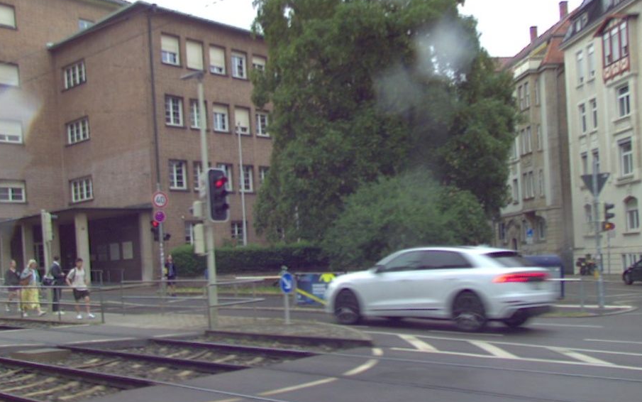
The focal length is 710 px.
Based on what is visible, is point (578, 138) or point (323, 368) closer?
point (323, 368)

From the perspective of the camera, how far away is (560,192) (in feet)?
185

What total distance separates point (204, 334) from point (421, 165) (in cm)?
1406

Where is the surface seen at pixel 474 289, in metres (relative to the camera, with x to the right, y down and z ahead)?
(2.85, 1.61, 13.35)

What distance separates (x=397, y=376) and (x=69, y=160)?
37.8 meters

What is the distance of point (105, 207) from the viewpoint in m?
34.5

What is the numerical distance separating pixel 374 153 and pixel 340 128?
1561 mm

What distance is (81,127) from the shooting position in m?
41.9

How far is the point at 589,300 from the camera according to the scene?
40.6 feet

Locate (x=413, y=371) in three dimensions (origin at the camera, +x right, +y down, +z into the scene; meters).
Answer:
(1.14, 2.05, 8.69)

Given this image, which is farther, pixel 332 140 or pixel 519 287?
pixel 332 140

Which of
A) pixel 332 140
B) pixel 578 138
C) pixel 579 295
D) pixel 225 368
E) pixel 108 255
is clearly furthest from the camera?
pixel 578 138

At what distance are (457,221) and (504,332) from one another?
1072 cm

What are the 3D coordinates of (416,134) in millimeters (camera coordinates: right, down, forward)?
(3362, -2272, 25956)

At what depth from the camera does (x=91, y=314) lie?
1949cm

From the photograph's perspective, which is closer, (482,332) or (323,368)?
(323,368)

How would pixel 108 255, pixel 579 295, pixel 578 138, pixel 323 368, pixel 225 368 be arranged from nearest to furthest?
pixel 323 368 → pixel 225 368 → pixel 579 295 → pixel 108 255 → pixel 578 138

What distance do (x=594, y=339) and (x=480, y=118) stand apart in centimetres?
1538

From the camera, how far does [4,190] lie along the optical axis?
47.7 m

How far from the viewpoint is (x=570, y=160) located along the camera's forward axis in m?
56.6

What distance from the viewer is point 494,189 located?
83.2 feet

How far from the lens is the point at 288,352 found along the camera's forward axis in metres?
11.4

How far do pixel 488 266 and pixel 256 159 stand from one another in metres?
30.7
